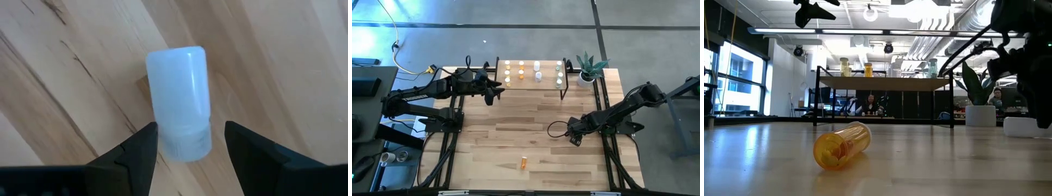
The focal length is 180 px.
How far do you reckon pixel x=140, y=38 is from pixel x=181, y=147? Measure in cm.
I get 7.4 centimetres.
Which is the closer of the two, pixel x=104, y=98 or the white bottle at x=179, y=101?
The white bottle at x=179, y=101.
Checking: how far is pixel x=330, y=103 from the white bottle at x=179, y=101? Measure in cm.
My estimate is 10.6 centimetres.
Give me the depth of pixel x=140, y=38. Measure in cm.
Pixel x=140, y=38 sits about 11.6 centimetres away.
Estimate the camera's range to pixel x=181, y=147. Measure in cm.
Its depth is about 10.1 centimetres.
